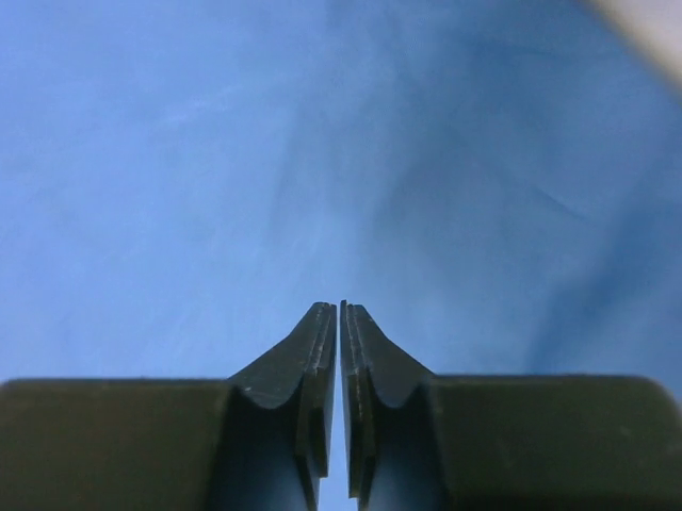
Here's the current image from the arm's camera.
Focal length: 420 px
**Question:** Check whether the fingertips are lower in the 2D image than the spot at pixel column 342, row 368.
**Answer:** no

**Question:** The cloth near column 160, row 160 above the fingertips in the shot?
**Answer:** yes

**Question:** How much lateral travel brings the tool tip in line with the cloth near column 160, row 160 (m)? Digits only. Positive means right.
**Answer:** -0.07

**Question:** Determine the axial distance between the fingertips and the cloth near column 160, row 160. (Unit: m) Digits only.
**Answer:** 0.06

